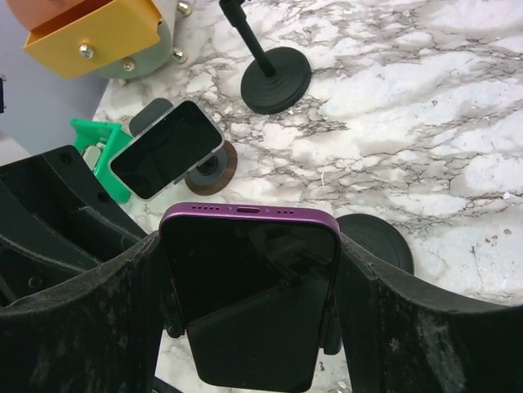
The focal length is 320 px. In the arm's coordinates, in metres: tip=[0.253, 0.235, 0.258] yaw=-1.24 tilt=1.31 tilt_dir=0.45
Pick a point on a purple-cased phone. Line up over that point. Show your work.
Purple-cased phone: at (218, 210)
Spot straight below the gripper: (251, 240)
Gap right in the image: about 0.005 m (measured in the arm's xy plane; from this camera angle, the point appears left of the landing spot)
Gap up in the image: about 0.002 m
Image right, in the arm's axes = (cos(yaw), sin(yaw)) = (cos(-1.24), sin(-1.24)) = (0.325, -0.946)
Image up, in the arm's axes = (-sin(yaw), cos(yaw)) = (0.946, 0.325)
Move = gap right * image right + gap up * image up = 0.005 * (0.325, -0.946) + 0.002 * (0.946, 0.325) = (0.004, -0.004) m
New position = tip + move = (0.253, 0.235) + (0.004, -0.004) = (0.257, 0.231) m
Distance to move = sqrt(0.004^2 + (-0.004)^2) = 0.006 m
Lined up before the move (within 0.02 m)? 0.006 < 0.02, so yes
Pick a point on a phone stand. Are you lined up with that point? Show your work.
Phone stand: at (276, 79)
Spot straight below the gripper: (251, 240)
Gap right in the image: about -0.066 m (measured in the arm's xy plane; from this camera angle, the point appears right of the landing spot)
Gap up in the image: about 0.307 m
Image right, in the arm's axes = (cos(yaw), sin(yaw)) = (cos(-1.24), sin(-1.24)) = (0.325, -0.946)
Image up, in the arm's axes = (-sin(yaw), cos(yaw)) = (0.946, 0.325)
Move = gap right * image right + gap up * image up = -0.066 * (0.325, -0.946) + 0.307 * (0.946, 0.325) = (0.269, 0.162) m
New position = tip + move = (0.253, 0.235) + (0.269, 0.162) = (0.522, 0.397) m
Distance to move = sqrt(0.269^2 + 0.162^2) = 0.314 m
Lined up (within 0.02 m)? 0.314 >= 0.02, so no
